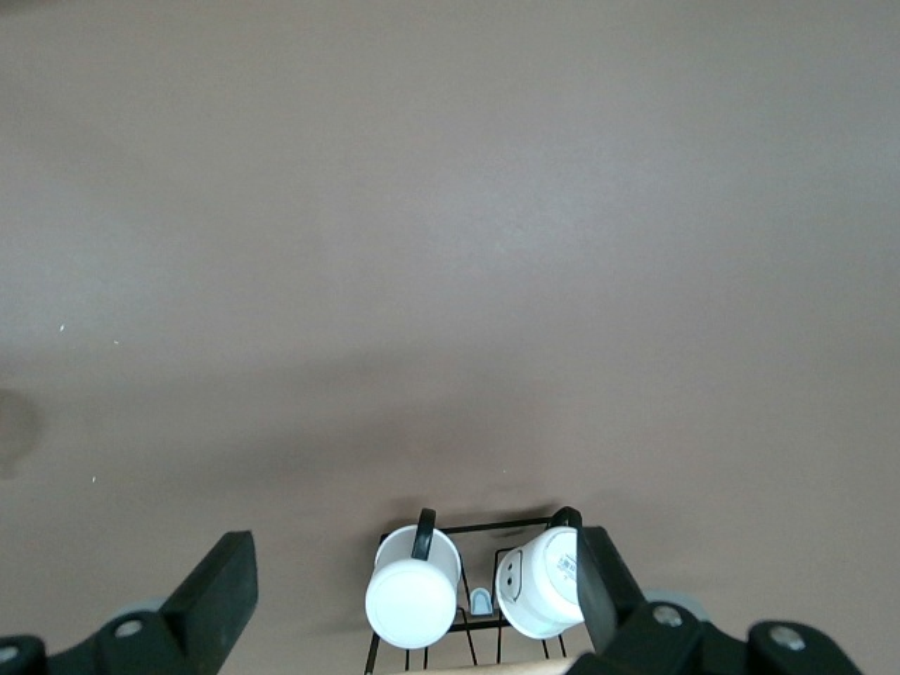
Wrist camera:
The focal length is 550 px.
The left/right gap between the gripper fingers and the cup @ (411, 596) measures 2.6 centimetres left.
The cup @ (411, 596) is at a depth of 50.5 centimetres.
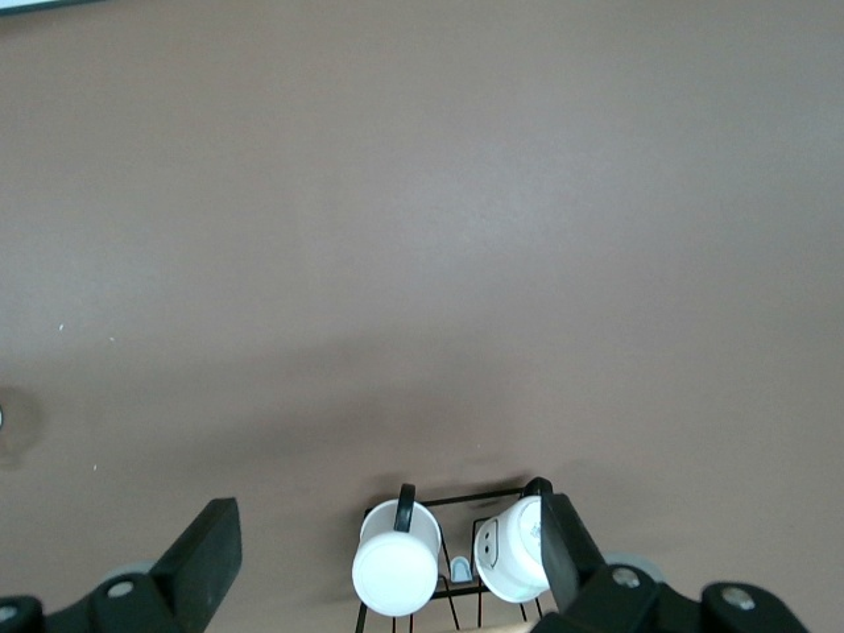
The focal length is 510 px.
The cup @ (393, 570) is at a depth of 50.5 centimetres.
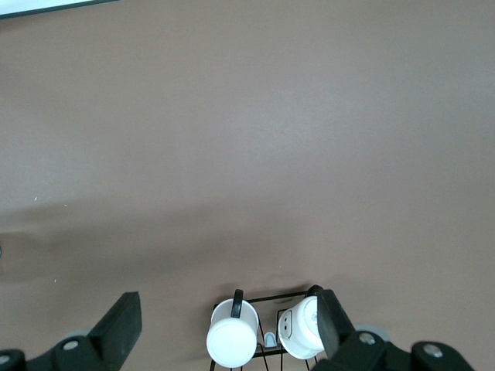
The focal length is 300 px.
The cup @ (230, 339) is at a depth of 50.3 centimetres.
